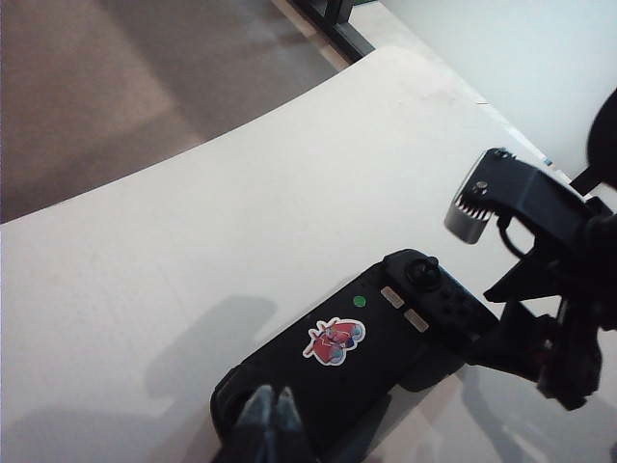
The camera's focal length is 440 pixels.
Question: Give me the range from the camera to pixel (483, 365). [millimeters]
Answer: 292 millimeters or so.

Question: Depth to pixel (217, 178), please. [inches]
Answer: Around 16.1 inches.

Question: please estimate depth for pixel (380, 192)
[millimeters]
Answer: Somewhere near 444 millimeters.

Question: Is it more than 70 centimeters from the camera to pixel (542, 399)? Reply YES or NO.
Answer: NO

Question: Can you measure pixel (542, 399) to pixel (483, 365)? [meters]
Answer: Estimated: 0.120 meters.

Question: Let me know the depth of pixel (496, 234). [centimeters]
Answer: Roughly 44.8 centimeters.

